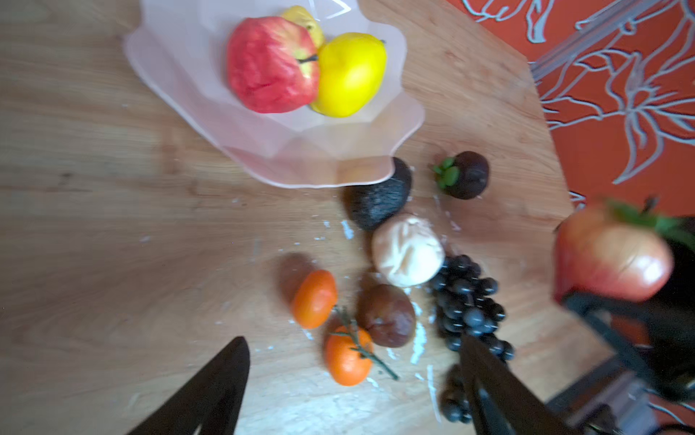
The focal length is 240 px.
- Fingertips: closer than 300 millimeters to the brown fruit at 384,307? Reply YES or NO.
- YES
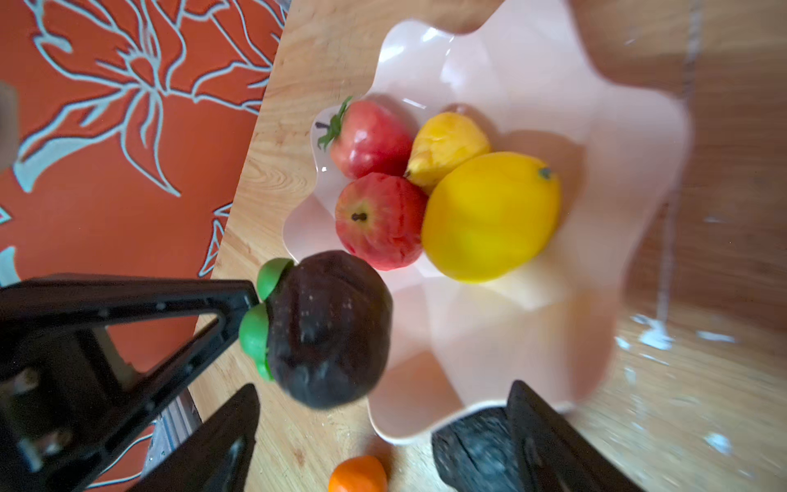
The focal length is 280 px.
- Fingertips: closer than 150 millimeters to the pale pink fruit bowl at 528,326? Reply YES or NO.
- YES
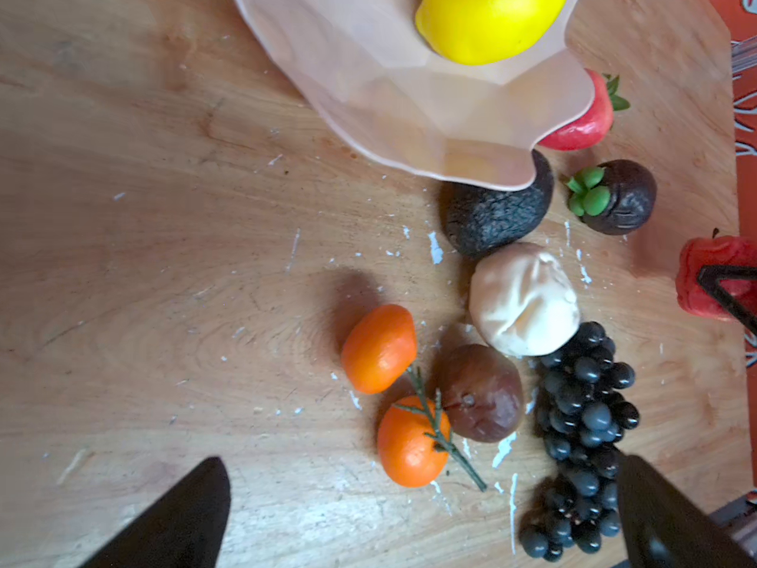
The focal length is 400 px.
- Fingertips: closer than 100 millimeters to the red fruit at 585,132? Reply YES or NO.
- NO
